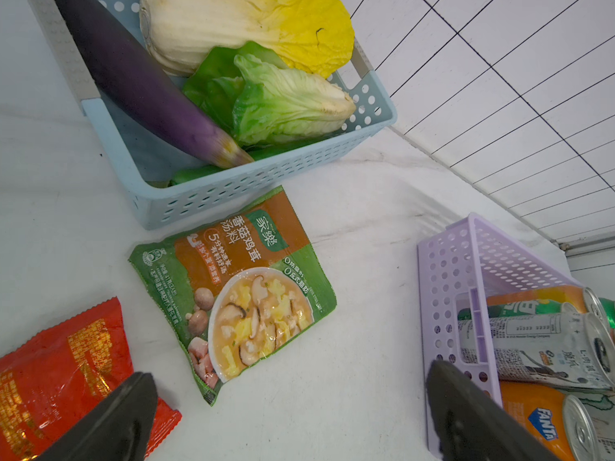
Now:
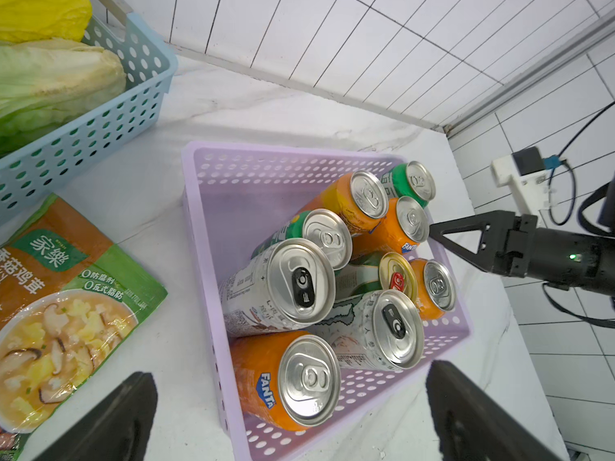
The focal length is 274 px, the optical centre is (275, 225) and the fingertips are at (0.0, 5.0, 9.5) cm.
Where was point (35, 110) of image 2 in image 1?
[304, 121]
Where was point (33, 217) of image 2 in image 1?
[260, 199]
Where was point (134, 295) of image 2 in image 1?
[314, 295]
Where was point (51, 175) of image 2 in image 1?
[287, 171]
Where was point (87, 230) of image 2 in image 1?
[294, 224]
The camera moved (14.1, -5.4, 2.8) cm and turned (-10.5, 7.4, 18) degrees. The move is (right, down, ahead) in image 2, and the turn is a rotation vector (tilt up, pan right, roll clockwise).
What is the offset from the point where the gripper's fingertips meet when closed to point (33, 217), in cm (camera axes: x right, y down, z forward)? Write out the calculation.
In image 1: (260, 199)
Lens distortion: small
With the camera's turn undone = (260, 199) rotated by (10.5, -7.4, -18) degrees = (208, 159)
Disparity in x = 208 - 33 = 175 px
Pixels from centre = 208 - 275 = -67 px
Depth = (focal length * move right - pixels from centre * move ahead) / disparity = (274 * 14.1 - (-67) * 2.8) / 175 = (3863.4 - (-187.6)) / 175 = 4051 / 175 = 23.1 cm
Right of the camera = (x - centre x) * depth / focal length = (33 - 275) * 23.1 / 274 = -20.4 cm
Down from the camera = (y - centre y) * depth / focal length = (217 - 225) * 23.1 / 274 = -0.7 cm
Offset = (right, down, depth) - fingertips = (-20.4, -0.7, 23.1) - (0.0, 5.0, 9.5) = (-20.4, -5.7, 13.6) cm
Would the fingertips close on that exact spot? no
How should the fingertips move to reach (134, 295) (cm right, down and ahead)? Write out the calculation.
In image 1: (314, 295)
Lens distortion: small
With the camera's turn undone = (314, 295) rotated by (10.5, -7.4, -18) degrees = (290, 234)
Disparity in x = 290 - 134 = 156 px
Pixels from centre = 290 - 275 = 15 px
Depth = (focal length * move right - pixels from centre * move ahead) / disparity = (274 * 14.1 - 15 * 2.8) / 156 = (3863.4 - 42) / 156 = 3821.4 / 156 = 24.5 cm
Right of the camera ~ -12.7 cm
Down from the camera ~ 5.9 cm
Offset = (right, down, depth) - fingertips = (-12.7, 5.9, 24.5) - (0.0, 5.0, 9.5) = (-12.7, 0.9, 15.0) cm
Would the fingertips close on that exact spot? no
